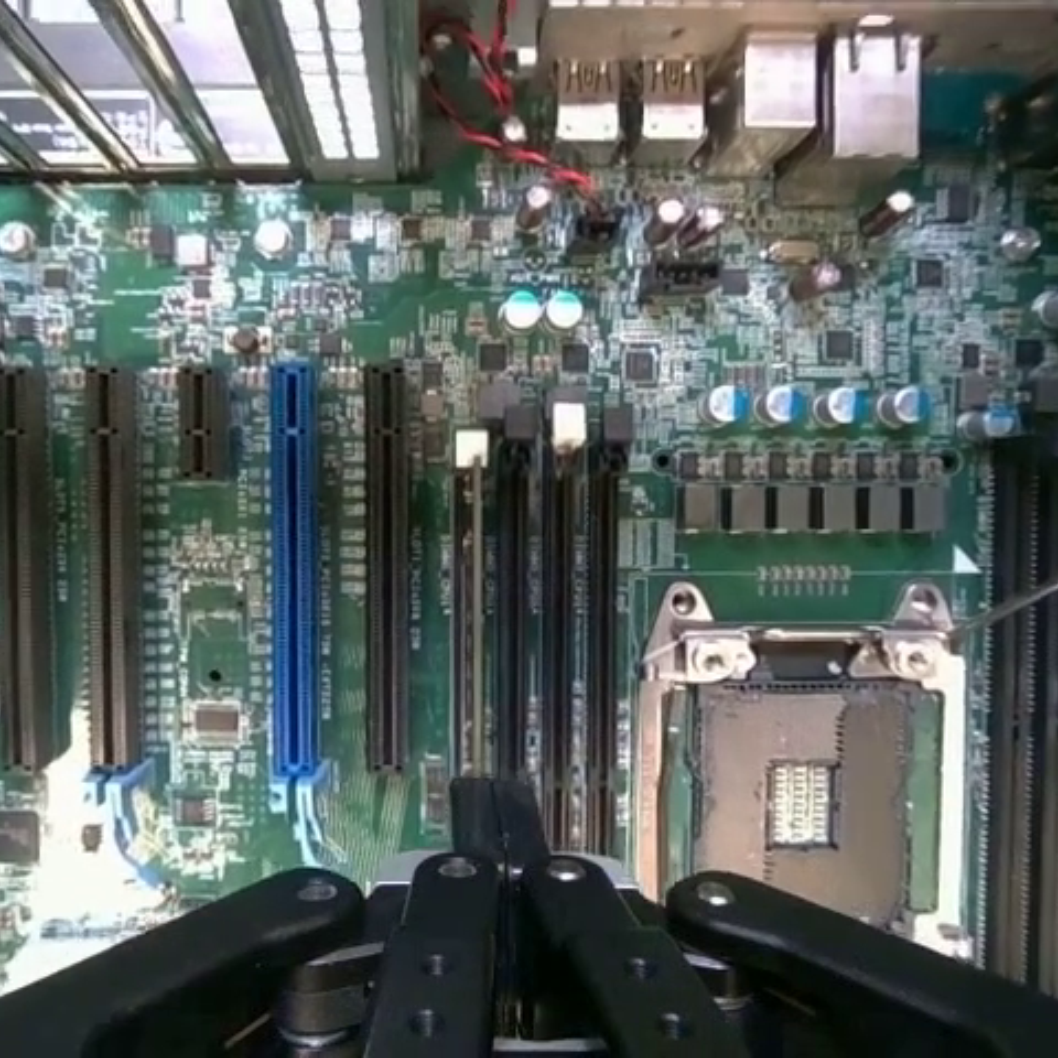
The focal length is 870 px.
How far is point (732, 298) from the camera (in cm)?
19.8
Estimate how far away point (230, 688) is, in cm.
20.0
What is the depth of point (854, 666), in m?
0.20
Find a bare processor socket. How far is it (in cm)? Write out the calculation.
Position in the image: (801, 772)
Edge pixels: (638, 765), (964, 768)
Size in pixels = √((964 - 638)² + (768 - 765)²) = 326 px
True size ≈ 7.7 cm
Depth = focal length · true size / size in pixels = 870 · 7.7 / 326 = 20.5 cm
